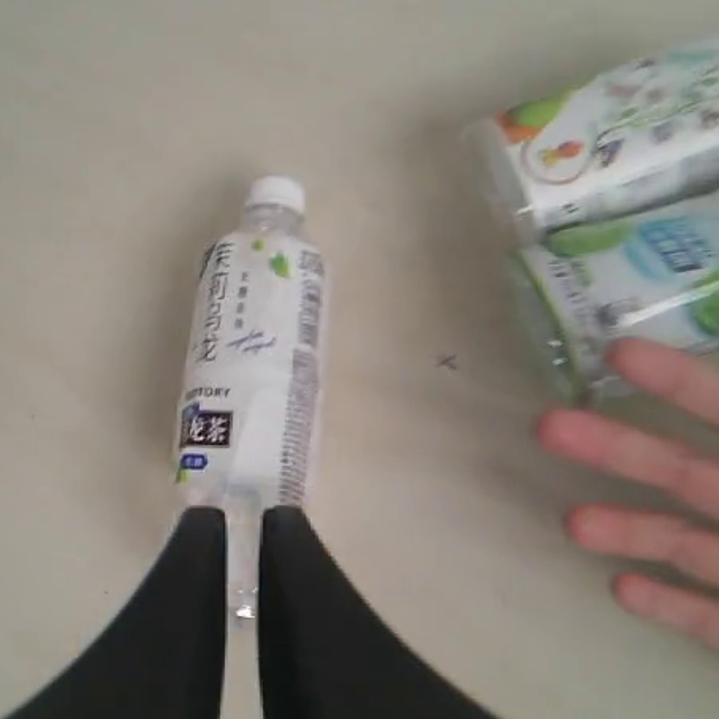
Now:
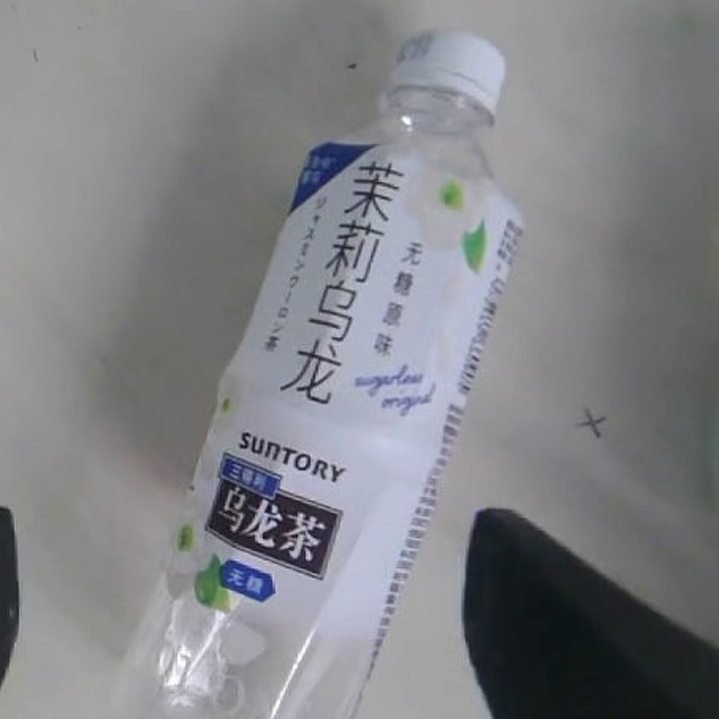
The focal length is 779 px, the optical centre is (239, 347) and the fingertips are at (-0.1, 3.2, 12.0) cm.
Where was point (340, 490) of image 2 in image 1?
[229, 400]
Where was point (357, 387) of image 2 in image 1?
[228, 347]
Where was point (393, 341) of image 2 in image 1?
[243, 320]
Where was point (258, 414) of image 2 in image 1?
[190, 379]
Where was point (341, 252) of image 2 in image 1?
[211, 289]
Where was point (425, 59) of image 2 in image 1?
[255, 195]
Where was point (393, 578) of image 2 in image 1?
[282, 448]
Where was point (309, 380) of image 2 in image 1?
[205, 352]
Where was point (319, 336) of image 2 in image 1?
[207, 331]
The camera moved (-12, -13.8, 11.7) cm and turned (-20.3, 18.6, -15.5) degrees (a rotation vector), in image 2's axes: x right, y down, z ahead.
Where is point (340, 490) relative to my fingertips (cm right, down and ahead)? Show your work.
In image 1: (229, 400)
Lens distortion: small
Without the rotation = (229, 400) rotated by (20.3, -18.6, 15.5) degrees = (-15, 70)
Disparity in y = 70 − 490 = -420 px
Pixels from centre = 70 − 347 = -277 px
Depth = (focal length × move down − pixels from centre × move ahead) ÷ disparity = (779 × (-13.8) − (-277) × 11.7) ÷ (-420) = (-10750.2 − (-3240.9)) ÷ (-420) = -7509.3 ÷ (-420) = 17.9 cm
Right of the camera = (x − centre x) × depth ÷ focal length = (340 − 239) × 17.9 ÷ 779 = 2.3 cm
Down from the camera = (y − centre y) × depth ÷ focal length = (490 − 347) × 17.9 ÷ 779 = 3.3 cm
Offset = (right, down, depth) − fingertips = (2.3, 3.3, 17.9) − (-0.1, 3.2, 12.0) = (2.4, 0.1, 5.9) cm
Between the fingers? no
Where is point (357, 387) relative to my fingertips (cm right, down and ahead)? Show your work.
In image 1: (228, 347)
Lens distortion: small
Without the rotation = (228, 347) rotated by (20.3, -18.6, 15.5) degrees = (-3, 10)
Disparity in y = 10 − 387 = -377 px
Pixels from centre = 10 − 347 = -337 px
Depth = (focal length × move down − pixels from centre × move ahead) ÷ disparity = (779 × (-13.8) − (-337) × 11.7) ÷ (-377) = (-10750.2 − (-3942.9)) ÷ (-377) = -6807.3 ÷ (-377) = 18.1 cm
Right of the camera = (x − centre x) × depth ÷ focal length = (357 − 239) × 18.1 ÷ 779 = 2.7 cm
Down from the camera = (y − centre y) × depth ÷ focal length = (387 − 347) × 18.1 ÷ 779 = 0.9 cm
Offset = (right, down, depth) − fingertips = (2.7, 0.9, 18.1) − (-0.1, 3.2, 12.0) = (2.8, -2.3, 6.1) cm
Between the fingers? no
